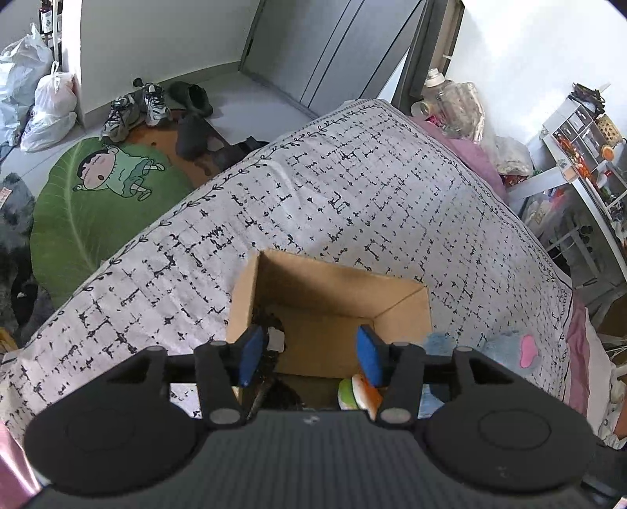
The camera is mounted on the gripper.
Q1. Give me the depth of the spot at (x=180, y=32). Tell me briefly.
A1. Looks like 0.868 m.

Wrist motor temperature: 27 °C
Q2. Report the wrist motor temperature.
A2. The wrist motor temperature is 27 °C.

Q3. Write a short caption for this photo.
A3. Robot gripper over a bed with an open box

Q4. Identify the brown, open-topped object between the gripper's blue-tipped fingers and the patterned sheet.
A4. It is an open cardboard box.

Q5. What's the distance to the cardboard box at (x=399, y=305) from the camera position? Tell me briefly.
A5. Around 0.281 m.

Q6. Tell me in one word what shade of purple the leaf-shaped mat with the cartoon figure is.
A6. Green

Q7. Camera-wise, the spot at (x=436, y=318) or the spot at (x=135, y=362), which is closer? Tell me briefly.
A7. The spot at (x=135, y=362) is nearer the lens.

